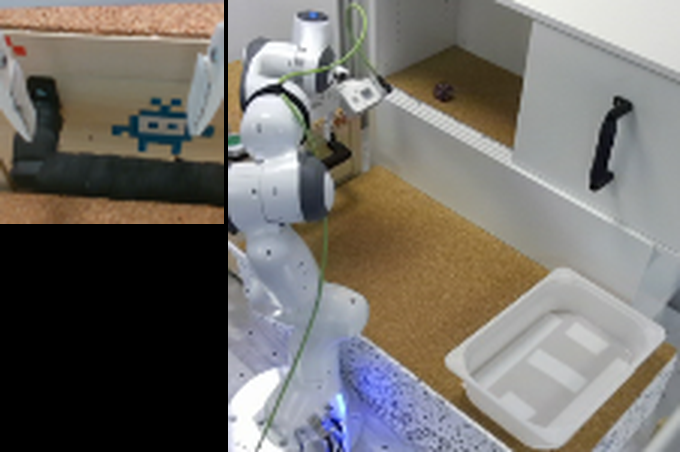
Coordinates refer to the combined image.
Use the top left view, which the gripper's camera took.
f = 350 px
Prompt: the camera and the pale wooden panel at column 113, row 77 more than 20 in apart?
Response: no

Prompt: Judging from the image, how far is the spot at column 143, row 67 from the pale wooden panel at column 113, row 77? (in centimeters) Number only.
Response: 2.5

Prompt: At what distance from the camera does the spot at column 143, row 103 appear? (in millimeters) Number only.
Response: 279

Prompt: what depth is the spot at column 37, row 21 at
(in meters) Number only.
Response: 0.231

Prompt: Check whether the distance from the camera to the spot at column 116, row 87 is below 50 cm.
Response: yes

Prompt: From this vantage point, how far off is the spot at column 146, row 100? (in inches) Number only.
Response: 10.8

